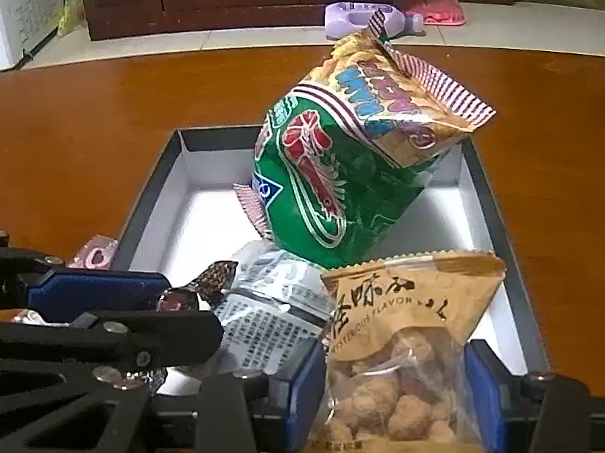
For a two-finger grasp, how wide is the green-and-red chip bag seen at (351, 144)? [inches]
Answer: roughly 4 in
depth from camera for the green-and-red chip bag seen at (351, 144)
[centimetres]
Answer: roughly 22 cm
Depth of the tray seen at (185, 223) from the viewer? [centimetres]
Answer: roughly 29 cm
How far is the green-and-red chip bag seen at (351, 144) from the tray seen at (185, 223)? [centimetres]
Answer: roughly 12 cm
